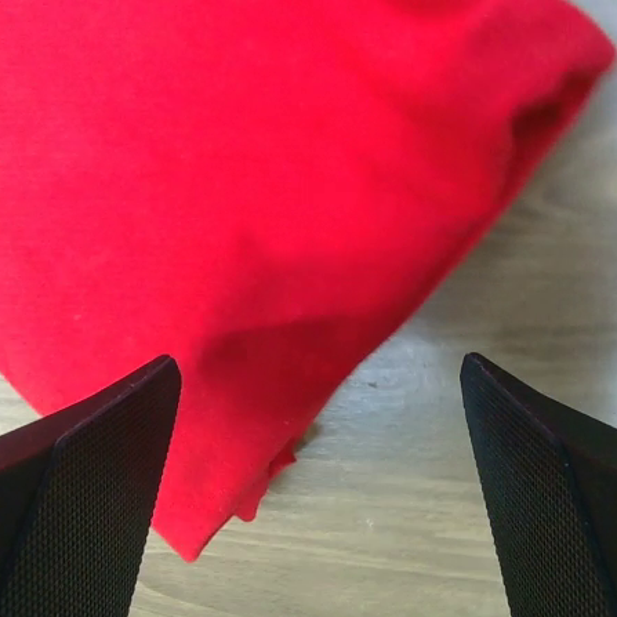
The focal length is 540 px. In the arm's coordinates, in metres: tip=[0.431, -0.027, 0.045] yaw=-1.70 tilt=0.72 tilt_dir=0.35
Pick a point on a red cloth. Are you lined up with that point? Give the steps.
Red cloth: at (217, 164)
Where the gripper would land if it went straight down: (332, 354)
Offset right in the image: about -0.034 m
Offset up in the image: about 0.055 m
Image right, in the arm's axes = (cos(yaw), sin(yaw)) = (cos(-1.70), sin(-1.70)) = (-0.129, -0.992)
Image up, in the arm's axes = (-sin(yaw), cos(yaw)) = (0.992, -0.129)
Move = offset right * image right + offset up * image up = -0.034 * (-0.129, -0.992) + 0.055 * (0.992, -0.129) = (0.059, 0.027) m
Target = tip + move = (0.431, -0.027) + (0.059, 0.027) = (0.490, 0.000) m
Length of the move = sqrt(0.059^2 + 0.027^2) = 0.065 m
Lined up (within 0.02 m)? 0.065 >= 0.02, so no
